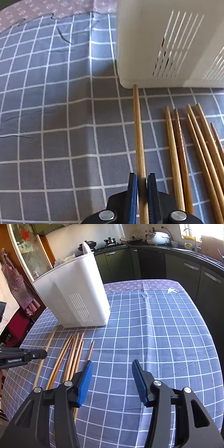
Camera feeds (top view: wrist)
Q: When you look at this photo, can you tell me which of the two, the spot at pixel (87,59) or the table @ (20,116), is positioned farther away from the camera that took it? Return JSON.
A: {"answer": "spot at pixel (87,59)"}
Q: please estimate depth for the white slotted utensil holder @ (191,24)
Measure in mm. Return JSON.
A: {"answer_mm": 112}
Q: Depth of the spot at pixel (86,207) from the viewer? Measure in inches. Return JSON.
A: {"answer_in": 5.4}
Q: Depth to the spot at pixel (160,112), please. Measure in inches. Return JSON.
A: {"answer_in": 6.9}
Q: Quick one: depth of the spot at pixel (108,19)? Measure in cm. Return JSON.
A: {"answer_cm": 24.6}
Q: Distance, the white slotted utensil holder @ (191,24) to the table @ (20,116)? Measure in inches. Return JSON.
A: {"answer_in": 6.8}
